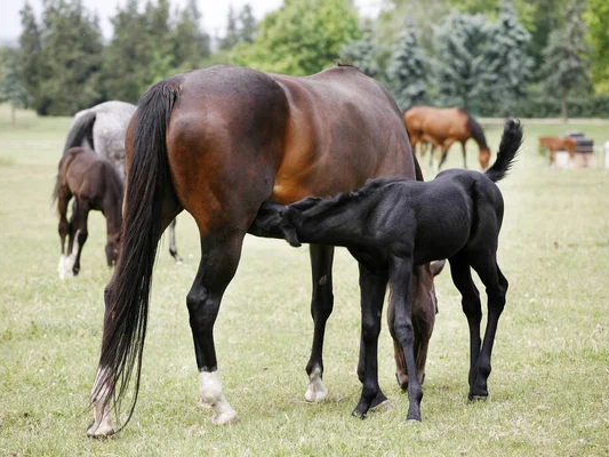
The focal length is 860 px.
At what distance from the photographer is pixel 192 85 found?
4.96 m

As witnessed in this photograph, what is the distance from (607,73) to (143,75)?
38.7 m

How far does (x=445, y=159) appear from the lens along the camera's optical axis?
28.8 metres

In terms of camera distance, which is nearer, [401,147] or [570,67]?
[401,147]

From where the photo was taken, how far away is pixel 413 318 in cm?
586

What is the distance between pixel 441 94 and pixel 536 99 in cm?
946

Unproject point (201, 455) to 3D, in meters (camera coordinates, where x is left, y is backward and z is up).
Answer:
(0.54, -4.54, -1.19)

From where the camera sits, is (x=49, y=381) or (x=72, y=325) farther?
(x=72, y=325)

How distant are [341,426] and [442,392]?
116 centimetres

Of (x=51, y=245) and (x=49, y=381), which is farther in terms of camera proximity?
(x=51, y=245)

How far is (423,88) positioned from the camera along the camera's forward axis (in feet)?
172

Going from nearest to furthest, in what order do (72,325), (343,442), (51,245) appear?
(343,442)
(72,325)
(51,245)

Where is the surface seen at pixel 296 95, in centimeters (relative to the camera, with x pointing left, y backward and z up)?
(5, -528, 82)

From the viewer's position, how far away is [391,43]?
64.6 metres

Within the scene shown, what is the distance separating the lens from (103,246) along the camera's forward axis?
14.2 meters

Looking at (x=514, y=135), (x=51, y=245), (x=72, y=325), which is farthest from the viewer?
(x=51, y=245)

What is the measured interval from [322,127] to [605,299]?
4.69 meters

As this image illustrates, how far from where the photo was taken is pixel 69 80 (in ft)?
229

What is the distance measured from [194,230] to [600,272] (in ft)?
28.3

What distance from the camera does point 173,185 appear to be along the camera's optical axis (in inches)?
196

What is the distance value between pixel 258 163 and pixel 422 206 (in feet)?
3.38

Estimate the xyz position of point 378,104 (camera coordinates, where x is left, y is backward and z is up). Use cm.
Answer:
(-51, -599, 86)

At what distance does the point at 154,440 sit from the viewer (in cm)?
486
